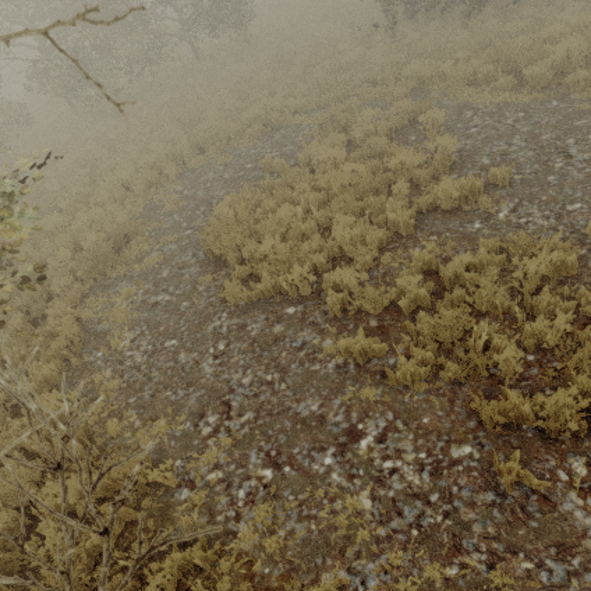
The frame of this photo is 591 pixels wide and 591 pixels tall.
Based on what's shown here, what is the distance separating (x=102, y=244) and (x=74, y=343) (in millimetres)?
3318

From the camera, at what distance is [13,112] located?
2630 cm

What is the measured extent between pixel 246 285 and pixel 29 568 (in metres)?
5.40

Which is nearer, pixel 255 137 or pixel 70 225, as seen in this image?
pixel 70 225

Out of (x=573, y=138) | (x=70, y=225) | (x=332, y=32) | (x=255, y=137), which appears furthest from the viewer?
(x=332, y=32)

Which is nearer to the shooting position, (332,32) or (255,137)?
(255,137)

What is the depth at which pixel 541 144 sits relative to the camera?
31.2 ft

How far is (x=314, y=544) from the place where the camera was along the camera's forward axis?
4.37 m

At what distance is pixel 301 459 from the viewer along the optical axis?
5.19m

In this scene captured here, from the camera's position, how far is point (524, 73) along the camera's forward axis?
1163 centimetres

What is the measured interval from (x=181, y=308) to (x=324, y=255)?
9.35 ft

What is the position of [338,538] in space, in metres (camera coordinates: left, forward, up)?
(-0.43, 4.36, -2.49)

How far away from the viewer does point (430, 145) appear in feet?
31.5

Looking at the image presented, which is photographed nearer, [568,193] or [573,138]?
[568,193]

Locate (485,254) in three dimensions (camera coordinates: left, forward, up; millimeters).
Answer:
(-2777, 6768, 569)

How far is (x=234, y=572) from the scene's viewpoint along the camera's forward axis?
4.34m

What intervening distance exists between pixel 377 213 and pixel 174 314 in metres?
4.34

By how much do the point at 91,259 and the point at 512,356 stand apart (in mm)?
9520

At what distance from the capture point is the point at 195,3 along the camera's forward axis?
2159 centimetres

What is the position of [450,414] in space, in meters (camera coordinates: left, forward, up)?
(-1.80, 5.16, -1.41)

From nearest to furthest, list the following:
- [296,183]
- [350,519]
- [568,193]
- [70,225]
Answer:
[350,519]
[568,193]
[296,183]
[70,225]

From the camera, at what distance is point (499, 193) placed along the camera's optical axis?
28.0 feet

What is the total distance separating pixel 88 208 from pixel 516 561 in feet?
43.5
